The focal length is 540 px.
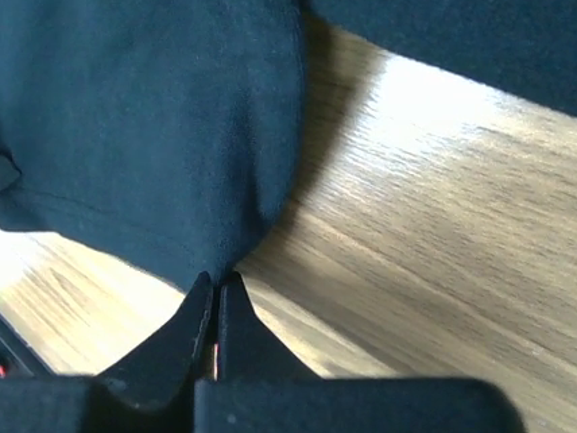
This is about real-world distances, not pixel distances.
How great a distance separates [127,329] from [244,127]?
5.31 inches

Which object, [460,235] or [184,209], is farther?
[184,209]

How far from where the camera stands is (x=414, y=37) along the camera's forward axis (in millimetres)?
90

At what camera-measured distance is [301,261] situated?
0.136 metres

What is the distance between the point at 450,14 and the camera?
3.29 inches

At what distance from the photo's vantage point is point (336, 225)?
12.3 cm

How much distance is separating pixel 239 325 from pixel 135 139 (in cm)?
7.6

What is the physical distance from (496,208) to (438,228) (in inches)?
0.49

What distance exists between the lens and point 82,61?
15.6cm

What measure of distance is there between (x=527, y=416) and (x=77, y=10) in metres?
0.151

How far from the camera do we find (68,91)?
168 mm

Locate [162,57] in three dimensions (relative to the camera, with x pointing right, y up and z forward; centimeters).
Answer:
(-3.2, 4.0, 13.3)

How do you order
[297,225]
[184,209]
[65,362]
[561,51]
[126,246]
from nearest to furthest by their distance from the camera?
[561,51] < [297,225] < [184,209] < [126,246] < [65,362]

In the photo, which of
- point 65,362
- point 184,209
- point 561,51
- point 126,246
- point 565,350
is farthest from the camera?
point 65,362

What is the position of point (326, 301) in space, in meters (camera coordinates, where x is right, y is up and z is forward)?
(0.009, -0.021, 0.136)

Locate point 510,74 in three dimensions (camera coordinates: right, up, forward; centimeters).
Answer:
(3.4, 2.2, 8.4)

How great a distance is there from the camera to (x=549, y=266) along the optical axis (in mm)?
96

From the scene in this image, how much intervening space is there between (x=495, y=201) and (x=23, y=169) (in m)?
0.192

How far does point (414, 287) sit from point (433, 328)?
1.0 cm

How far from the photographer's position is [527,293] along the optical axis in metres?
0.101

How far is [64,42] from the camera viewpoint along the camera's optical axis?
0.157m

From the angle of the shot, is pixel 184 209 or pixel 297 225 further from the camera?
pixel 184 209

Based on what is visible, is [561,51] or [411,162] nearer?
[561,51]
